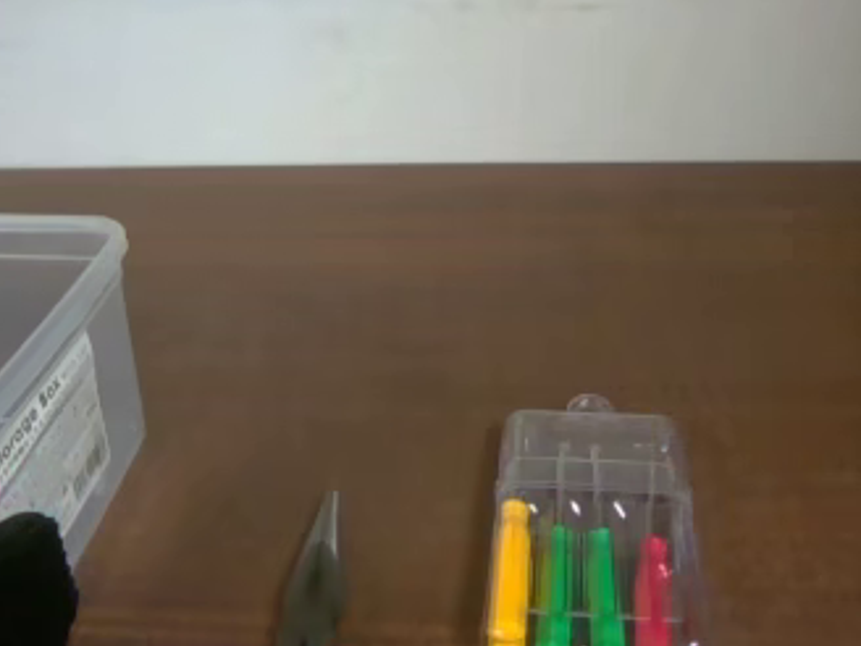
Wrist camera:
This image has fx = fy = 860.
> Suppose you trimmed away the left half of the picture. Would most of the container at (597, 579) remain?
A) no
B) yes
B
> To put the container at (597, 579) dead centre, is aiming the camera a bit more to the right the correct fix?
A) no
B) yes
B
